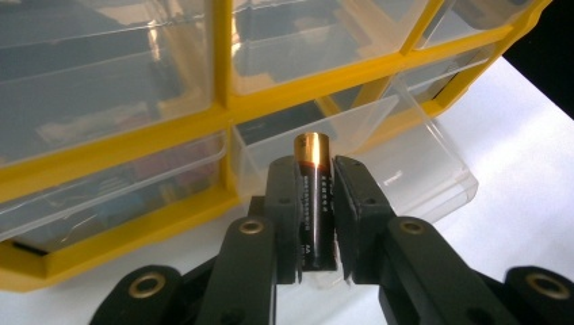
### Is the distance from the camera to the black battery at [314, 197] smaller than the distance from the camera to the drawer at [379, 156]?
Yes.

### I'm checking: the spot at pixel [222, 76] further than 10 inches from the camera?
No.

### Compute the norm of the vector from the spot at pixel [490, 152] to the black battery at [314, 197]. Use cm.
About 31.4 centimetres.

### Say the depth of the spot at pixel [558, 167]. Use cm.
About 33.3 centimetres.

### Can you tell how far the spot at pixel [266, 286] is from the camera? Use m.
About 0.054 metres.

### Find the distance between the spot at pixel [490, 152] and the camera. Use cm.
About 32.7 centimetres.

